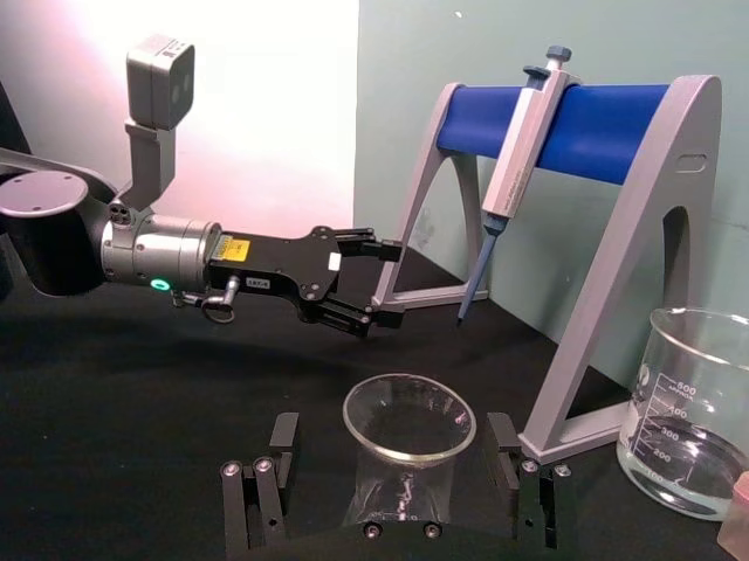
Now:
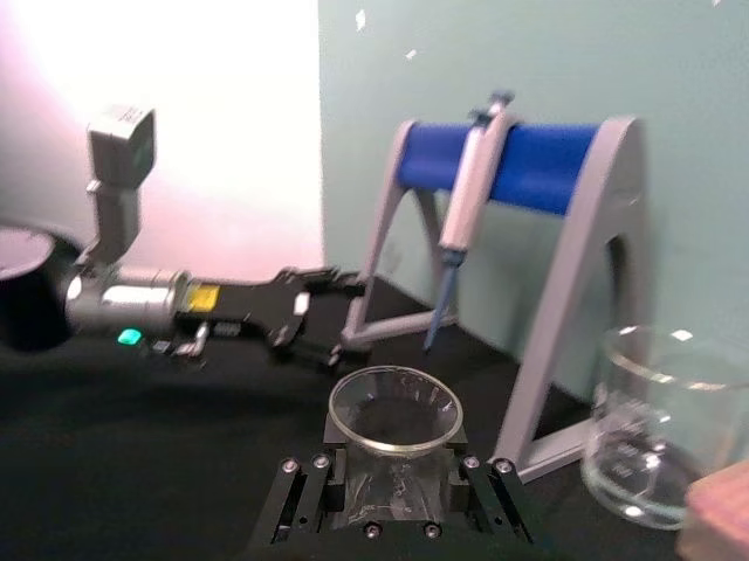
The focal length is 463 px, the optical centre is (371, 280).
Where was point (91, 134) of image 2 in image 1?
[130, 65]
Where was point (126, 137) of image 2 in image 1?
[167, 68]
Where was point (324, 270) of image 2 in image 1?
[358, 232]
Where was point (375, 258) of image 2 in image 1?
[409, 224]
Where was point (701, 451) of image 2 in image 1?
out of view
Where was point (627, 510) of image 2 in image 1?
[663, 495]
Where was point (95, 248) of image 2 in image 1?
[129, 191]
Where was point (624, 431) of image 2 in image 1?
[665, 416]
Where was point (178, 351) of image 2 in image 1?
[209, 300]
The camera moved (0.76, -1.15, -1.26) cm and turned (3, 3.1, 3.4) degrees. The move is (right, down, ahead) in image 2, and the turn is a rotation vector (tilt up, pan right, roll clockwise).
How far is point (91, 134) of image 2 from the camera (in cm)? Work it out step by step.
Same point in image 1: (130, 65)
Lens distortion: small
Without the rotation = (130, 65) rotated by (-3, -3.1, -3.4) degrees = (91, 103)
Parallax in y = 103 - 134 = -31 px
Pixels from centre = 103 - 280 = -177 px
Depth = (focal length * move down - pixels from centre * move ahead) / parallax = (463 * (-1.15) - (-177) * (-1.26)) / (-31) = (-532.45 - 223.02) / (-31) = -755.47 / (-31) = 24.4 cm
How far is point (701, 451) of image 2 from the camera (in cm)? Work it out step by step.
Same point in image 1: out of view, so can't triangulate
Depth ≈ 29.8 cm
